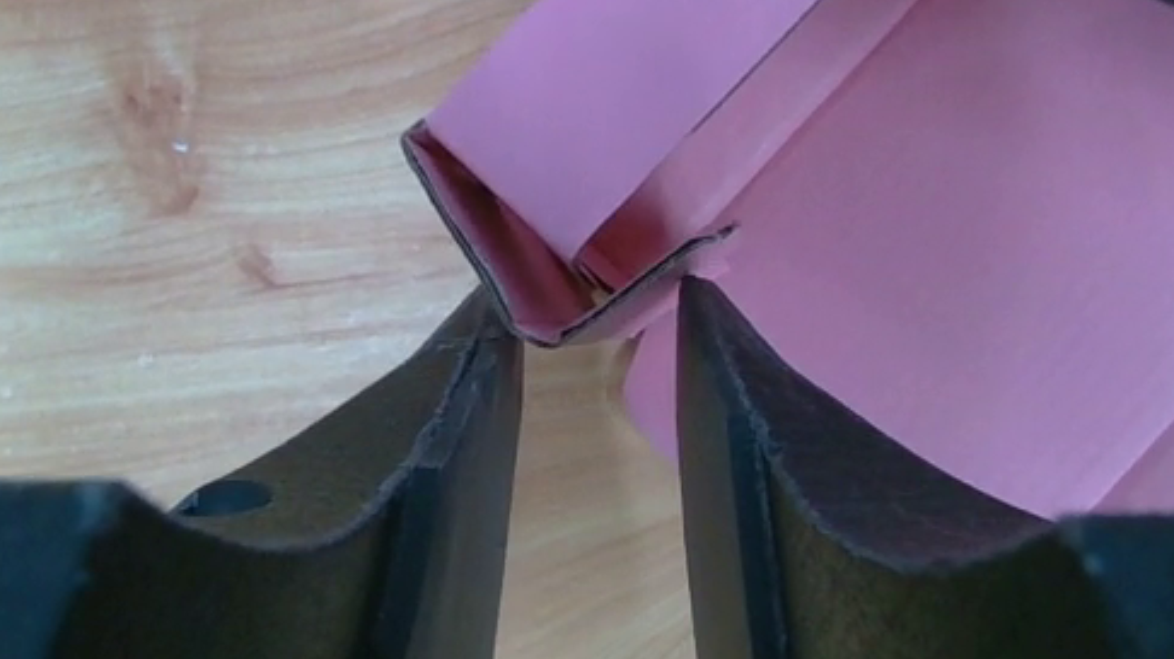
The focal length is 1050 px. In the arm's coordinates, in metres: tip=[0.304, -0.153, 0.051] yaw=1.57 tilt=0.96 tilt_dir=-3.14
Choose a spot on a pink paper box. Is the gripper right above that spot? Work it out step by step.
Pink paper box: pixel (1124, 257)
Going straight down, the gripper lands at: (597, 286)
Offset right in the image ≈ 0.092 m
Offset up in the image ≈ 0.006 m
Image right, in the arm's axes = (cos(yaw), sin(yaw)) = (cos(1.57), sin(1.57)) = (0.001, 1.000)
Image up, in the arm's axes = (-sin(yaw), cos(yaw)) = (-1.000, 0.001)
Move = offset right · image right + offset up · image up = 0.092 · (0.001, 1.000) + 0.006 · (-1.000, 0.001) = (-0.006, 0.092) m
Goal = tip + move = (0.304, -0.153) + (-0.006, 0.092) = (0.298, -0.061) m
Distance to move = √((-0.006)² + 0.092²) = 0.092 m
Lined up (within 0.02 m)? 0.092 ≥ 0.02, so no
